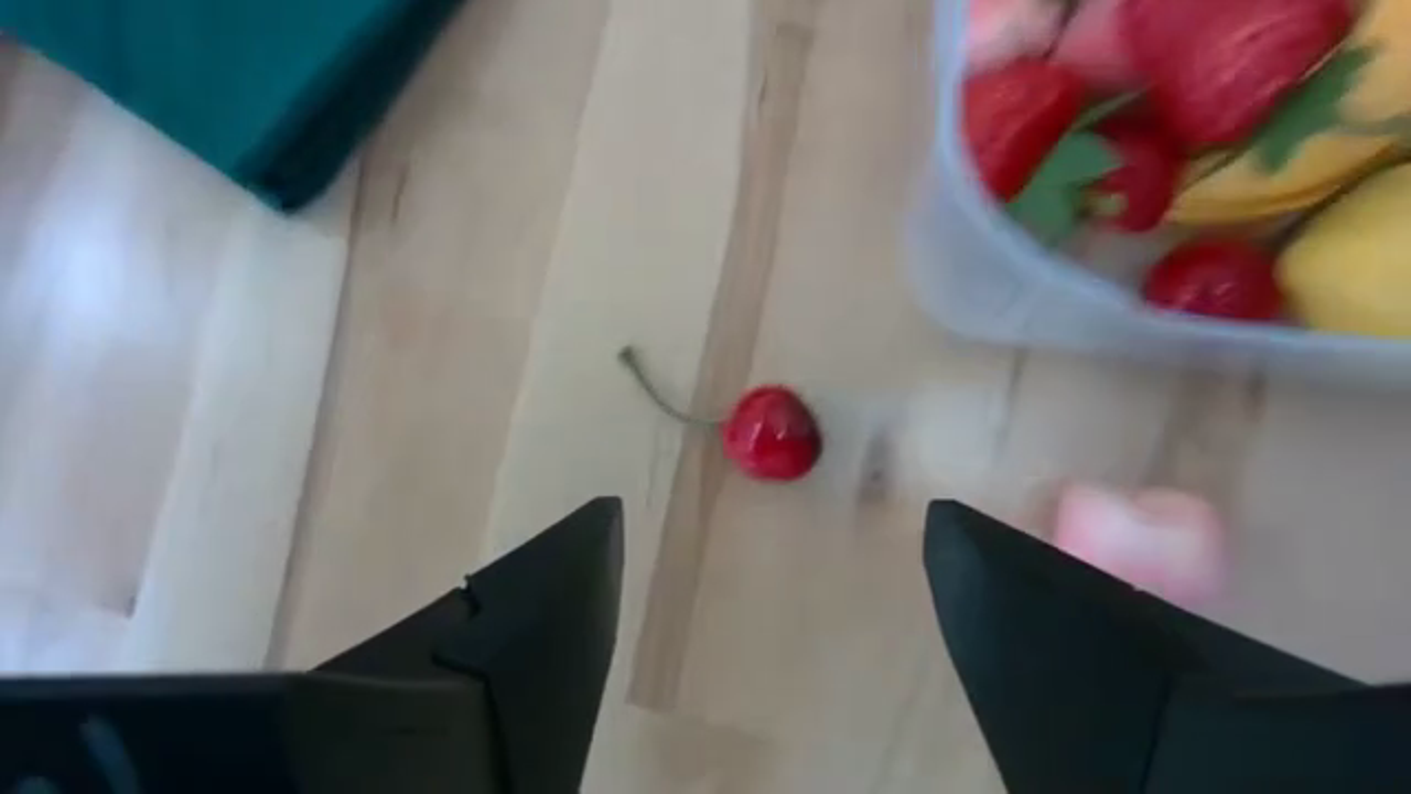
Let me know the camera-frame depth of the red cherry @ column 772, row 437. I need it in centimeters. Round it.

The estimated depth of the red cherry @ column 772, row 437 from the camera is 16cm.

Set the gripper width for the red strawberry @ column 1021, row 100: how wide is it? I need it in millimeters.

The estimated width of the red strawberry @ column 1021, row 100 is 23mm.

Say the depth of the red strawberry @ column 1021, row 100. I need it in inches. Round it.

Measured from the camera, the red strawberry @ column 1021, row 100 is 6in away.

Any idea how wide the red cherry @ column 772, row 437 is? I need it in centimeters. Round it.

To fit around the red cherry @ column 772, row 437, the fingers should spread 2cm.

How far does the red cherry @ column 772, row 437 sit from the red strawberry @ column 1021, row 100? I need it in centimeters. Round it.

The real-world distance between the red strawberry @ column 1021, row 100 and the red cherry @ column 772, row 437 is approximately 9cm.

